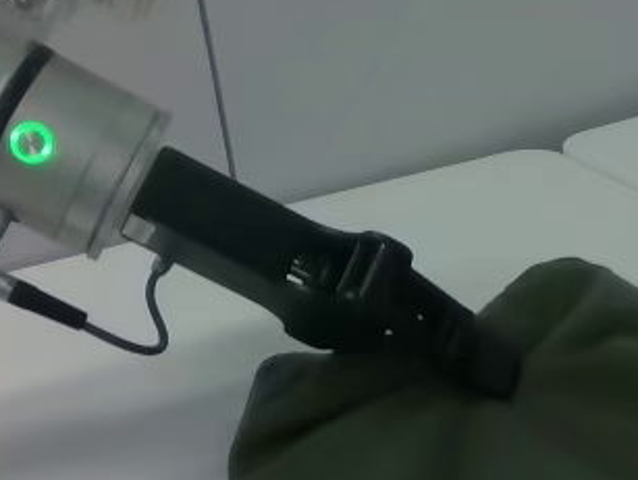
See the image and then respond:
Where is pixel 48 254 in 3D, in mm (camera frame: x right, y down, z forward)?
(-154, 8, 738)

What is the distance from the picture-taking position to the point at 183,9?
72.1 centimetres

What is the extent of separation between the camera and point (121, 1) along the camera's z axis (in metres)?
0.492

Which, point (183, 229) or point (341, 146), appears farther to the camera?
point (341, 146)

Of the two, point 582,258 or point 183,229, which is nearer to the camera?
point 183,229

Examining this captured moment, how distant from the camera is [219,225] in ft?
1.520

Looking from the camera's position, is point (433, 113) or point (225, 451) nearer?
point (225, 451)

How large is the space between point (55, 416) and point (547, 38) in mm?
417

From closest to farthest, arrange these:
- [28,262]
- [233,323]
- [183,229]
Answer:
[183,229]
[233,323]
[28,262]

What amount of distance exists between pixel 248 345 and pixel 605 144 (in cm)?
31.4

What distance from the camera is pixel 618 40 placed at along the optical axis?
2.720ft

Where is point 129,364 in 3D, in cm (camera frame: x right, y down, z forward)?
(-8.8, 5.9, 59.9)

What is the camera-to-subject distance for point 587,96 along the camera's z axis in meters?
0.835

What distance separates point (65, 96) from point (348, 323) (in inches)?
5.25

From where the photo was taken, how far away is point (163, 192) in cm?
45.7

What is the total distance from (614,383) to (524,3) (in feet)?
1.186

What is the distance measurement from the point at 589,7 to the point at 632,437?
41.7cm

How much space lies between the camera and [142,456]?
0.519 meters

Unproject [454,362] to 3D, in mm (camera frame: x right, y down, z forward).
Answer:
(53, 49, 495)

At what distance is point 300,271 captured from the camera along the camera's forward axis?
472 mm

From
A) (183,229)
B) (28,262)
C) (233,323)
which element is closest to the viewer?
(183,229)

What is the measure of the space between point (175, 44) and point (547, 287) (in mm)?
273

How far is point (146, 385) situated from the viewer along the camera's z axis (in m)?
0.576
